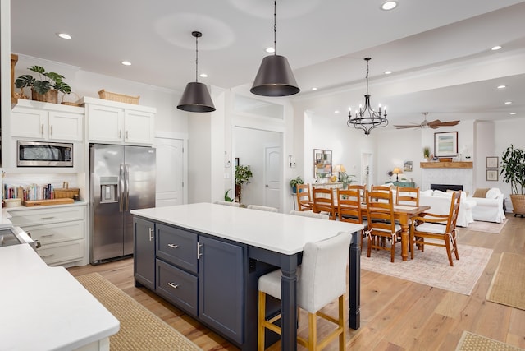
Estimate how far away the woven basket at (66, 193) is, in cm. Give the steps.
Opposite edges: (53, 193), (79, 193)
Real span ≈ 36.0 cm
Span in pixels = 79 − 53 = 26 px
Focal length ≈ 300 px
Depth = focal length × real span / span in pixels = 300 × 36.0 / 26 = 415.4 cm
